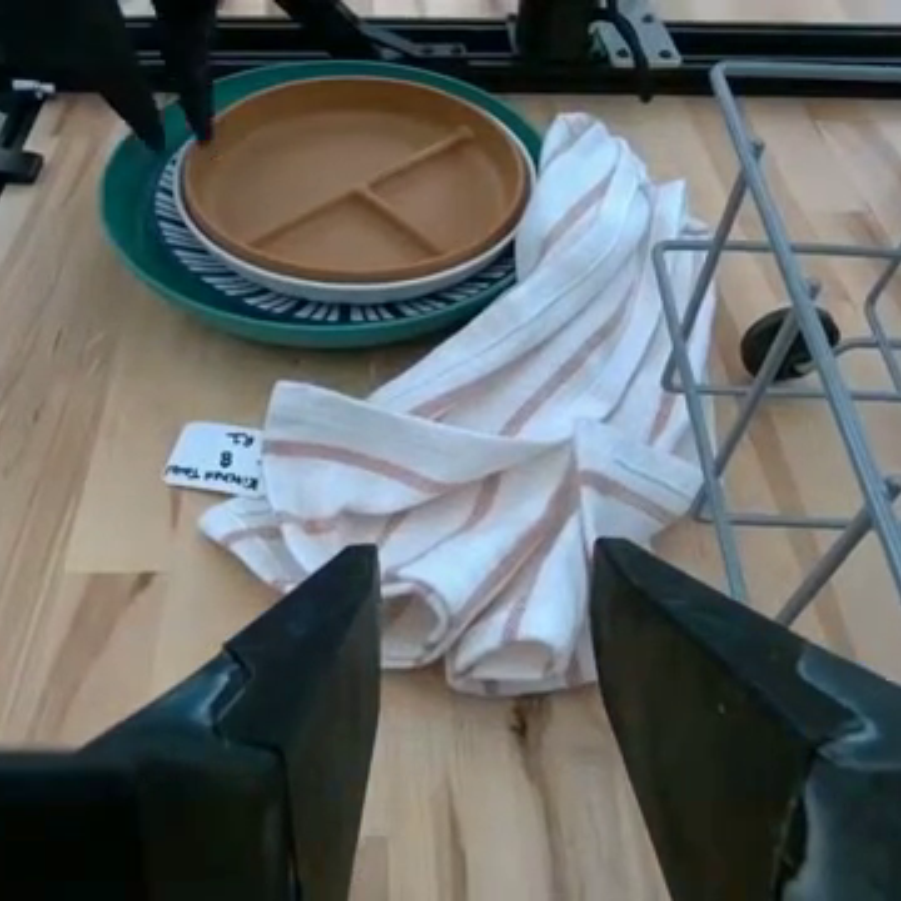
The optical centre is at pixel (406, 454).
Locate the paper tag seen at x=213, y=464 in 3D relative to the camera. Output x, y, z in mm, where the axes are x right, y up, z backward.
(-86, -6, -364)

